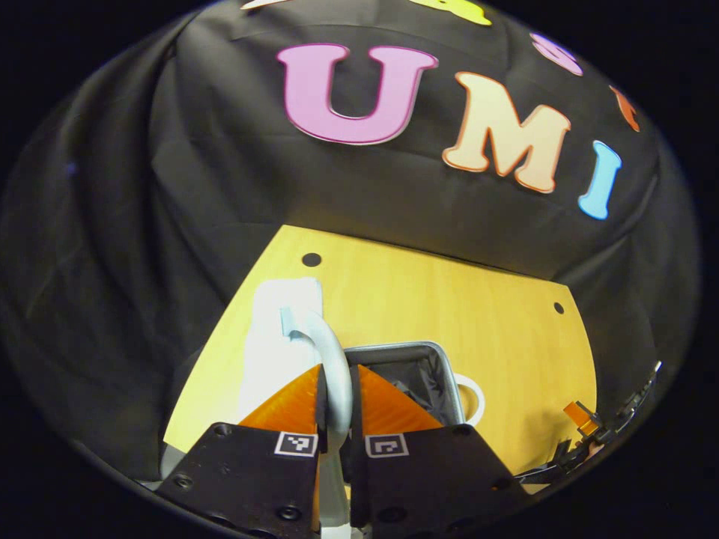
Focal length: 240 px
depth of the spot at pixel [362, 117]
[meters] 0.399 m
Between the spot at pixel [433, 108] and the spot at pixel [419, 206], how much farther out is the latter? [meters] 0.217 m
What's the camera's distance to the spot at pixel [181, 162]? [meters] 0.502 m
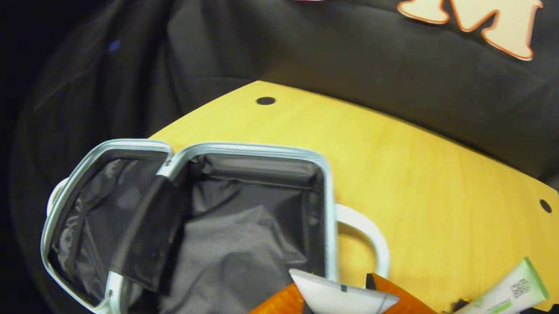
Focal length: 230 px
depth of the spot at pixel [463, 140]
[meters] 0.460 m
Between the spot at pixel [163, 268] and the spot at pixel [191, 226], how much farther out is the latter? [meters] 0.059 m
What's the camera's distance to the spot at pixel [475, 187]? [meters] 0.345 m
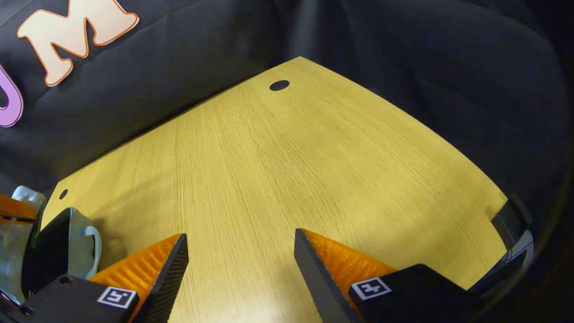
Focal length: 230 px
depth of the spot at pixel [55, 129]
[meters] 0.426 m
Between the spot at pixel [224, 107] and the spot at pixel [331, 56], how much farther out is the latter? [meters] 0.165 m
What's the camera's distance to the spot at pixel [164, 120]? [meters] 0.619 m
